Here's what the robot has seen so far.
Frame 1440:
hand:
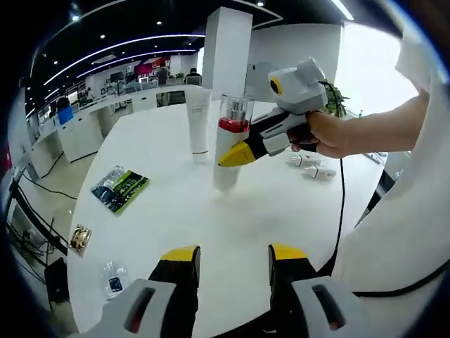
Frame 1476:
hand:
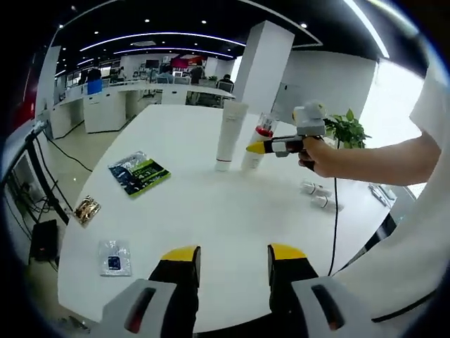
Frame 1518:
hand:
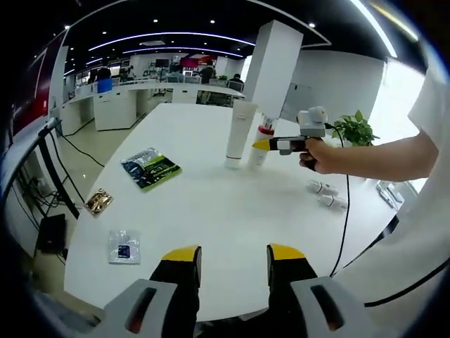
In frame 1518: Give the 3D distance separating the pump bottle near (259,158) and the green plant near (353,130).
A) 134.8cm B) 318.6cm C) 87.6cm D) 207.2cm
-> C
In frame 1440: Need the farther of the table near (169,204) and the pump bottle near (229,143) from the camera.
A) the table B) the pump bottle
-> A
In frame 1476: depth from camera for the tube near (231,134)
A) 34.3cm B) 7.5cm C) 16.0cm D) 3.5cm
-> A
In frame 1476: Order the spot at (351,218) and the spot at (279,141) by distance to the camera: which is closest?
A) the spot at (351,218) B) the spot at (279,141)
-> B
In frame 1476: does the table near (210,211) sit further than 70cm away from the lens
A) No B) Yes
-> A
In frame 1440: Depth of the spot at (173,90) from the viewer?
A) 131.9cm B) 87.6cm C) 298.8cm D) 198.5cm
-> D
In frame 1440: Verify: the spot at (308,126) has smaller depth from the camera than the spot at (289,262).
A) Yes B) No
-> B
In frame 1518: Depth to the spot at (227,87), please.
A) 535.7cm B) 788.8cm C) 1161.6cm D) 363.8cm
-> D
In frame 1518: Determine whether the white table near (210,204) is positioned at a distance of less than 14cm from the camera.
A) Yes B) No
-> B
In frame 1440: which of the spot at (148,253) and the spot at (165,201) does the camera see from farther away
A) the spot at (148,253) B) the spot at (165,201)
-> B
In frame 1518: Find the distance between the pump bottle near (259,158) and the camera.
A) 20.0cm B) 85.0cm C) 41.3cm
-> C
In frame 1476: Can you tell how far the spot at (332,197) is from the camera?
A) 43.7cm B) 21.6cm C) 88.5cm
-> A
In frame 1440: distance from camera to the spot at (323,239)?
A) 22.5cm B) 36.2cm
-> A
